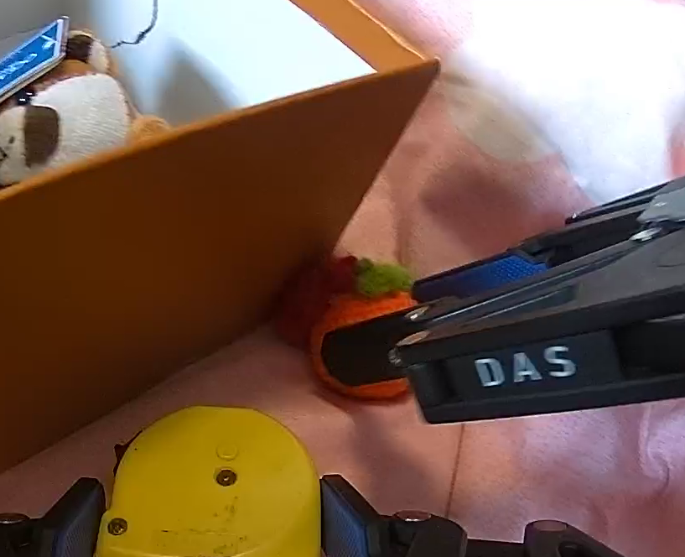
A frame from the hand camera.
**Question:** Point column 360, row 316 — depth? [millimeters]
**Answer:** Around 205 millimeters

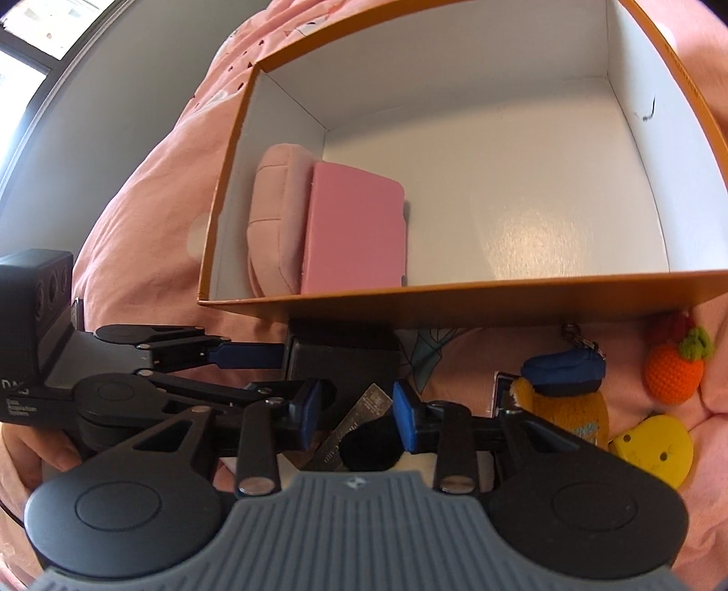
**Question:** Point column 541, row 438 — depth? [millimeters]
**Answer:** Around 74 millimeters

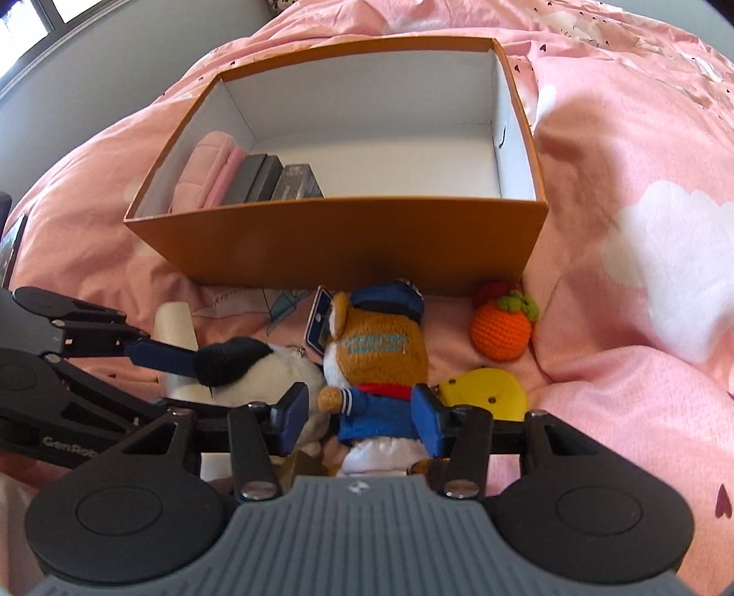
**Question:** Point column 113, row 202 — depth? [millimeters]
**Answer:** Around 268 millimeters

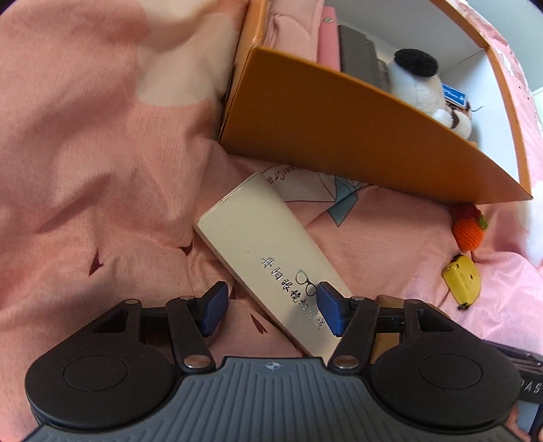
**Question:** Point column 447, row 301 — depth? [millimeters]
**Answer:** Around 216 millimeters

